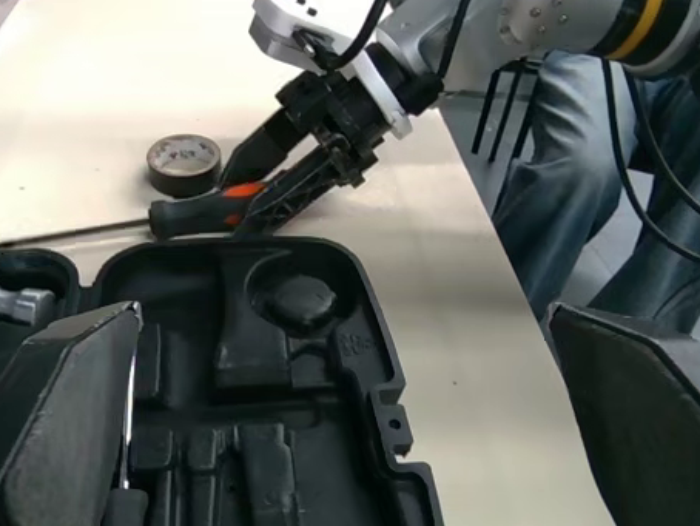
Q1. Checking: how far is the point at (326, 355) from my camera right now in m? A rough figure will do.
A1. 0.28

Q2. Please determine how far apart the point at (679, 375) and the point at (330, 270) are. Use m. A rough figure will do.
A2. 0.25

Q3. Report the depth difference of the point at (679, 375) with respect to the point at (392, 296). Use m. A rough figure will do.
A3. -0.27

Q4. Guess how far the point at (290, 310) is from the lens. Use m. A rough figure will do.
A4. 0.30

